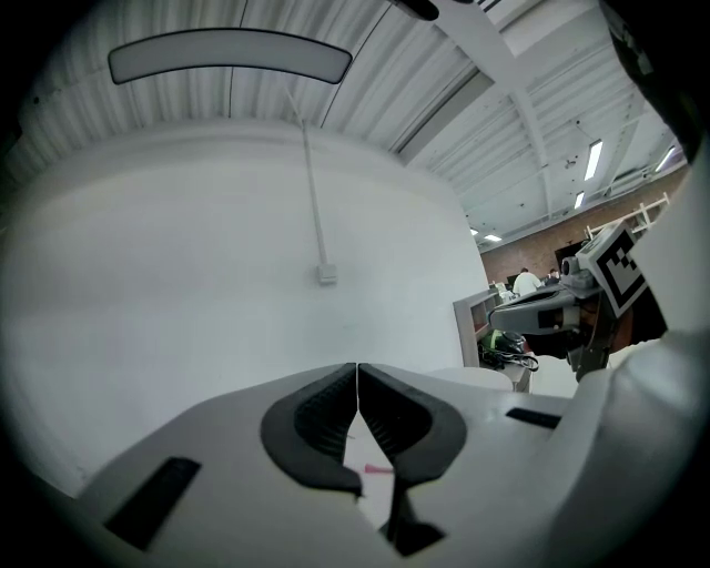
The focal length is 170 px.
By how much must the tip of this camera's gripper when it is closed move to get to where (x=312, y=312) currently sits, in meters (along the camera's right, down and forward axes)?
(-0.190, 0.076, 0.617)

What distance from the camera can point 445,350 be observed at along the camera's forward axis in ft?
3.503

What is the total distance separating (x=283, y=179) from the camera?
80.4 centimetres

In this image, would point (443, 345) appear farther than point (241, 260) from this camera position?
Yes

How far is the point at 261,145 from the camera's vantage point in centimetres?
78.2

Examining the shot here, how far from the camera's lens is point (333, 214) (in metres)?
0.895

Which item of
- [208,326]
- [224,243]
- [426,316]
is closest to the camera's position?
[208,326]

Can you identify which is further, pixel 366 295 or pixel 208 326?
pixel 366 295

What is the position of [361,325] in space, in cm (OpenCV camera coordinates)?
(3.9, 21.1, 81.8)

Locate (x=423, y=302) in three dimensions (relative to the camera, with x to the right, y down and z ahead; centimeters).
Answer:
(46.5, 12.7, 106.0)

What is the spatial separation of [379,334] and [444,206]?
154.9 centimetres

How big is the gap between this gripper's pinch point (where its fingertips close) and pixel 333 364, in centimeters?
68.6

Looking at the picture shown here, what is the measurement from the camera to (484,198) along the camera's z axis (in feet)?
7.843

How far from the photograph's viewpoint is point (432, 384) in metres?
0.076

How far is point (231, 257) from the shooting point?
615 mm

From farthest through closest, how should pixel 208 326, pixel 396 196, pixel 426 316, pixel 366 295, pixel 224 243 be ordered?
pixel 396 196, pixel 426 316, pixel 366 295, pixel 224 243, pixel 208 326

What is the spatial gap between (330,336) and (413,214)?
1.112 metres

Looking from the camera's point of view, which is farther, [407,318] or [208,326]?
[407,318]

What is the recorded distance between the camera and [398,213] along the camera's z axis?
1163 mm

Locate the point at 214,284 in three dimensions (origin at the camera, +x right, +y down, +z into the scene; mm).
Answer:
(-558, 5, 563)

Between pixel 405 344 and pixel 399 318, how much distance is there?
0.154 metres

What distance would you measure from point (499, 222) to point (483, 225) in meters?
0.571

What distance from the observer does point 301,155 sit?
894mm

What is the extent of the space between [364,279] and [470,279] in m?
1.255

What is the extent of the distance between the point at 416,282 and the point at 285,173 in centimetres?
104.9

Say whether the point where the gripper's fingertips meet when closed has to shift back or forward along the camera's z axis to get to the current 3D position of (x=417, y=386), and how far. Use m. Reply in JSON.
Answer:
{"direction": "back", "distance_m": 0.034}

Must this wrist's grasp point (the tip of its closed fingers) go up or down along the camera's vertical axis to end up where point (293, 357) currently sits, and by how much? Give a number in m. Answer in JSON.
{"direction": "down", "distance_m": 0.258}
